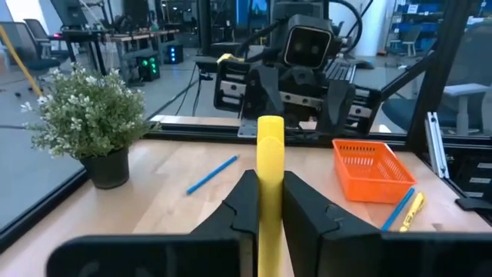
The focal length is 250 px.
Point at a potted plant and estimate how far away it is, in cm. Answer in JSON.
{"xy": [93, 123], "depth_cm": 37.4}
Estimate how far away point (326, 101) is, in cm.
24.6
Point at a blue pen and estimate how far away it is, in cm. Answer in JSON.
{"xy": [233, 158], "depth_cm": 57.5}
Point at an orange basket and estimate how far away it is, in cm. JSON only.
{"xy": [370, 158], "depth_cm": 55.0}
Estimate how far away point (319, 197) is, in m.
0.078
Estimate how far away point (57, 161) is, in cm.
218.4
